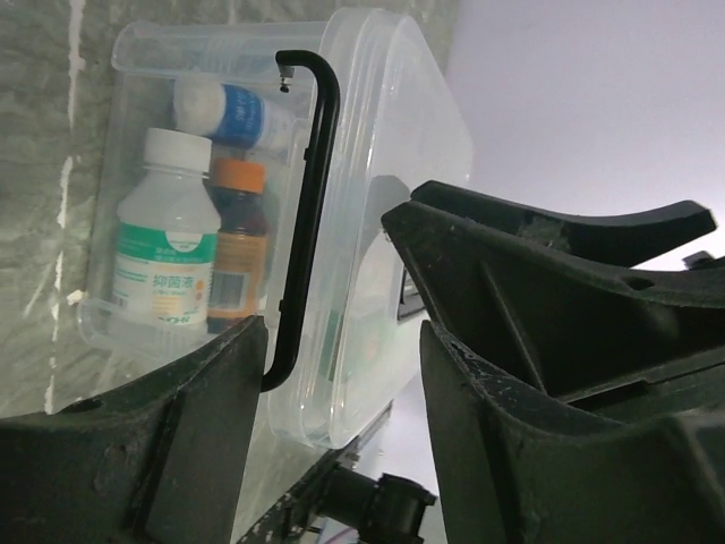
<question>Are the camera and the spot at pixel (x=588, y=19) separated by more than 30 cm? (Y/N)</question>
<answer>Y.</answer>
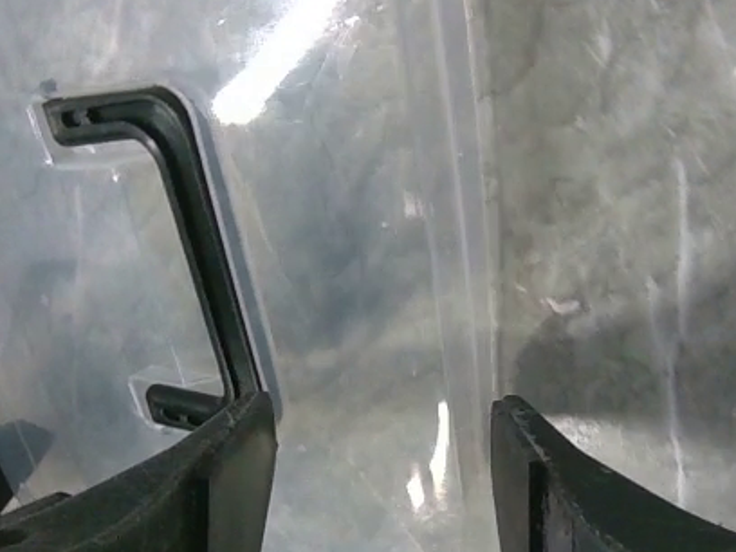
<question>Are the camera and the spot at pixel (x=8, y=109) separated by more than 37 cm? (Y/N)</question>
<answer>N.</answer>
